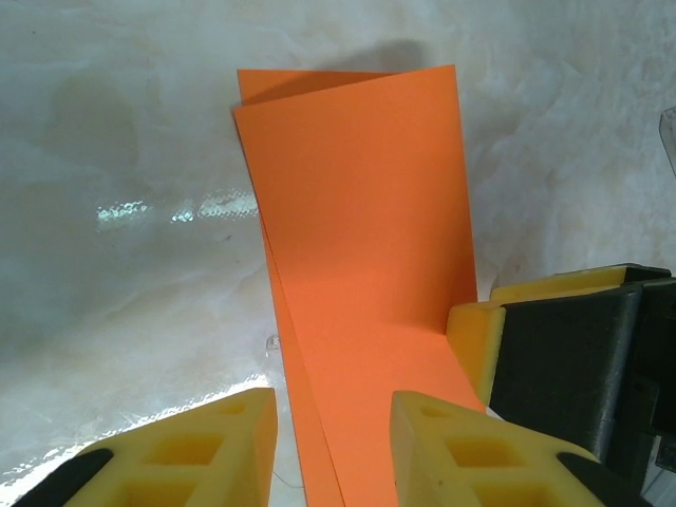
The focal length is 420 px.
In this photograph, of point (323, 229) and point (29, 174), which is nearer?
point (29, 174)

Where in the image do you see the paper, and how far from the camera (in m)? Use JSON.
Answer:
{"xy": [359, 211], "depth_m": 0.154}

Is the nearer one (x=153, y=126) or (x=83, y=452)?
(x=83, y=452)

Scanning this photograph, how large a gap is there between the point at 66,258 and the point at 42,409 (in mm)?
41

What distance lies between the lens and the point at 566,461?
0.061m

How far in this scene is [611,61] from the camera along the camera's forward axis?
0.896ft

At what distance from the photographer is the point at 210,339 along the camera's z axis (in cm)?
13.6

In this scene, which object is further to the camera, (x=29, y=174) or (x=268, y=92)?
(x=268, y=92)

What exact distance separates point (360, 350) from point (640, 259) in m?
0.301

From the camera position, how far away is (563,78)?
9.51 inches

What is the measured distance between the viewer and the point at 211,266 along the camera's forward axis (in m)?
0.133

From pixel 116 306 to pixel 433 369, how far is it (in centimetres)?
12.9

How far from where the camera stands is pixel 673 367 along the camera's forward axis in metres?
0.105

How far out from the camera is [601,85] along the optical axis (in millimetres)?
269

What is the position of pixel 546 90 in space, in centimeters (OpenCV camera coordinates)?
(12.2, -9.4, 23.2)

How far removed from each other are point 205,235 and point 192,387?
0.162 ft

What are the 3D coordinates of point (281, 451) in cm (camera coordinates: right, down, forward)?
(-1.9, 7.3, 15.6)

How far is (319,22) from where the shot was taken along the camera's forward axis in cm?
14.5
